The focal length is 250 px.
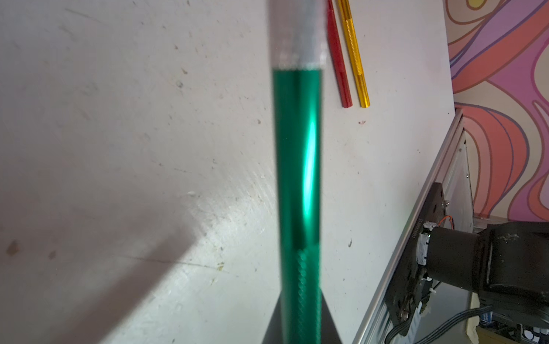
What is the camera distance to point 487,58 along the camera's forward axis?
38.6cm

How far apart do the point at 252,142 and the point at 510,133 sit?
0.544 metres

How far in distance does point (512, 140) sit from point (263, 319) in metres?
0.556

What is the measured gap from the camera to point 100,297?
102mm

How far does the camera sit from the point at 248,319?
5.77 inches

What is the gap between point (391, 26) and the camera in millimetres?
241

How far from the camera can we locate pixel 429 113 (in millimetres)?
329

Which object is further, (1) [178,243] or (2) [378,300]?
(2) [378,300]

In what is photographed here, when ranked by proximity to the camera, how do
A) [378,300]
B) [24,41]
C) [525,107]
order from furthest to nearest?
[525,107]
[378,300]
[24,41]

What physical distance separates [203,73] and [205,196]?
5.5 cm

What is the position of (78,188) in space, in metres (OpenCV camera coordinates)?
(-0.068, 0.005, 0.095)

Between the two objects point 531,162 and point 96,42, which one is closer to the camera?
point 96,42

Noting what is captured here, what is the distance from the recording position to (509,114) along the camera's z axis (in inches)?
16.10

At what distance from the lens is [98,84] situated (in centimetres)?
9.6

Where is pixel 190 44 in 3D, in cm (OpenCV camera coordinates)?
(-3.8, -5.5, 11.6)

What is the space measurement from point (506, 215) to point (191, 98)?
0.707m

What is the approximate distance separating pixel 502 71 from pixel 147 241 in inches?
21.84

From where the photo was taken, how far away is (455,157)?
1.392 feet

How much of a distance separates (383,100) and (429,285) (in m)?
0.267

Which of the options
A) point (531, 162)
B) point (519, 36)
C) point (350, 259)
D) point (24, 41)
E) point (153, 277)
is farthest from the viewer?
point (531, 162)

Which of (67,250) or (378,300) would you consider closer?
(67,250)

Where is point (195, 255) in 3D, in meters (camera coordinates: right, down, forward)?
(-0.037, 0.037, 0.124)

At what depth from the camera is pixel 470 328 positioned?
554 mm
